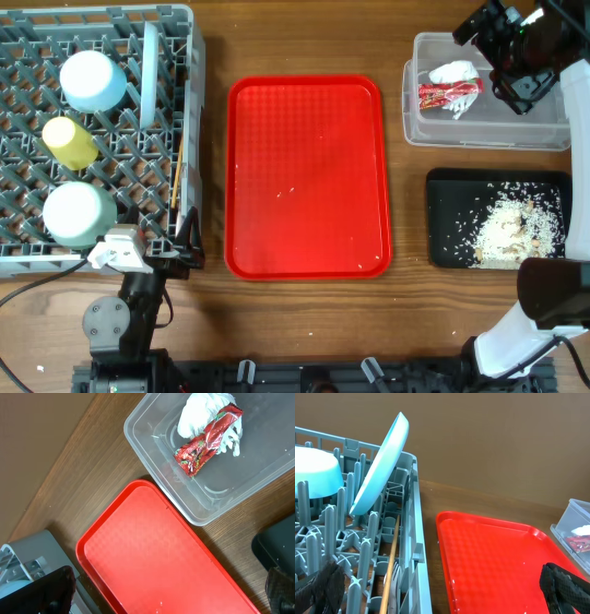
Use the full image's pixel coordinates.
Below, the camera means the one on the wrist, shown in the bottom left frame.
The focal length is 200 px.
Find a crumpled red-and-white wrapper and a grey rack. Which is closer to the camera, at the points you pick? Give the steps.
Crumpled red-and-white wrapper: at (206, 435), depth: about 29.3 cm
Grey rack: at (12, 562), depth: about 56.3 cm
Depths: 29.3 < 56.3
Answer: crumpled red-and-white wrapper
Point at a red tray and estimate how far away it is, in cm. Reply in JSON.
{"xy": [153, 558], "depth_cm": 42.5}
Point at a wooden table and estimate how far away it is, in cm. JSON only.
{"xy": [67, 473], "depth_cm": 48.7}
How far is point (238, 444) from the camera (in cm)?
31.2
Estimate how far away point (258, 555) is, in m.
0.334
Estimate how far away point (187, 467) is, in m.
0.345
